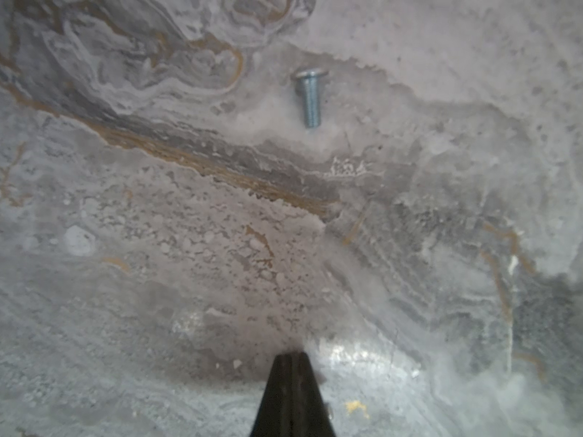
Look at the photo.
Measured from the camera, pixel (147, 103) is 7.8 centimetres away.
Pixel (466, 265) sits 9.1 centimetres from the camera.
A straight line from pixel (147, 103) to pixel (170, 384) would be 9.6 centimetres long.
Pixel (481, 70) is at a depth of 8.0 centimetres.
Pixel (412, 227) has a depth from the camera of 8.8 centimetres.
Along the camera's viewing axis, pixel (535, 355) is 9.8 centimetres out.
